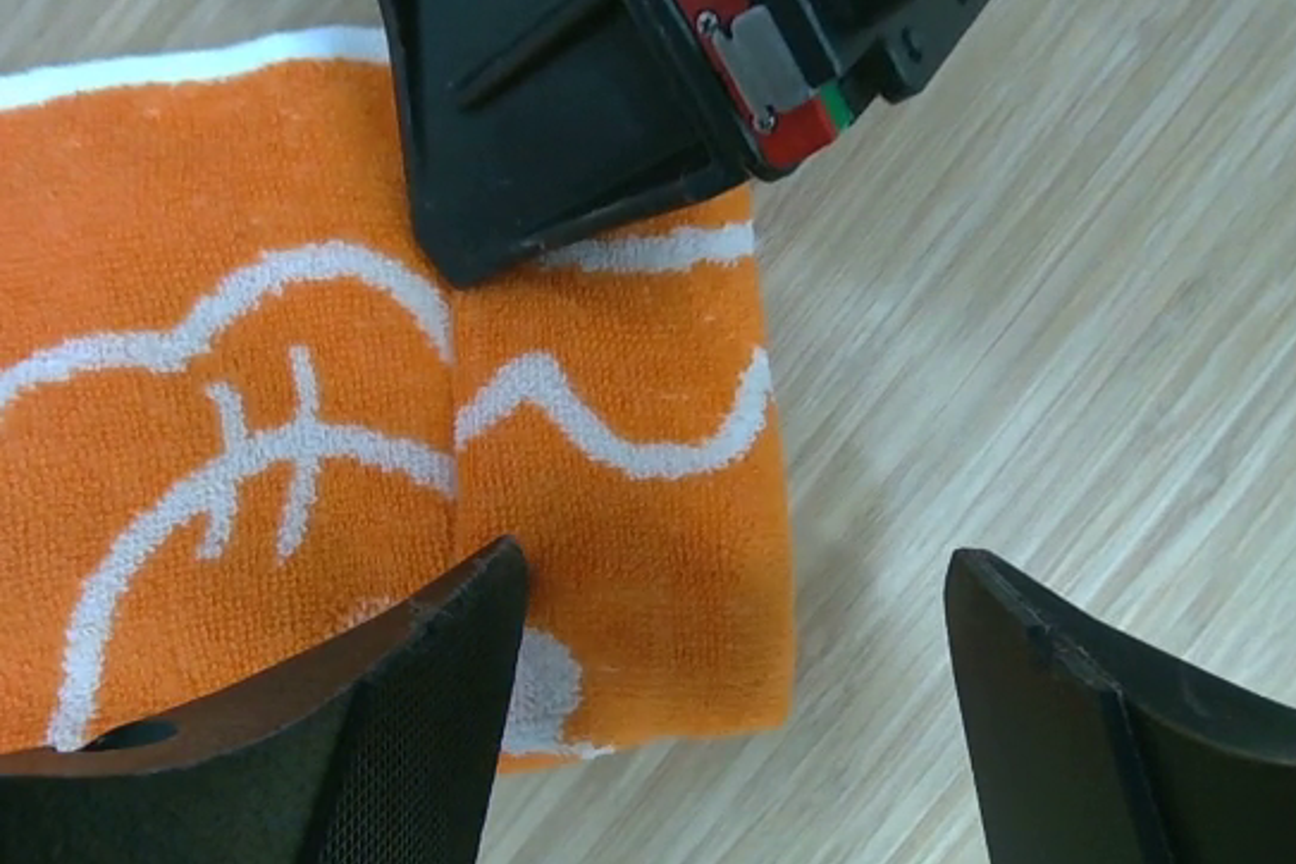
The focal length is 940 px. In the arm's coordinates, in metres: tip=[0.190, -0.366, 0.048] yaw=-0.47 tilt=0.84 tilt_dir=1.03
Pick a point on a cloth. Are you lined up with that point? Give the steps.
Cloth: pixel (263, 426)
Spot straight below the gripper: (738, 552)
Gap right in the picture ≈ -0.081 m
Gap up in the picture ≈ 0.023 m
Picture right, in the arm's axes = (cos(yaw), sin(yaw)) = (cos(-0.47), sin(-0.47)) = (0.892, -0.453)
Picture up, in the arm's axes = (-sin(yaw), cos(yaw)) = (0.453, 0.892)
Move = gap right · picture right + gap up · picture up = -0.081 · (0.892, -0.453) + 0.023 · (0.453, 0.892) = (-0.062, 0.057) m
Goal = tip + move = (0.190, -0.366) + (-0.062, 0.057) = (0.128, -0.309) m
Distance to move = √((-0.062)² + 0.057²) = 0.084 m
Lined up (within 0.02 m)? 0.084 ≥ 0.02, so no
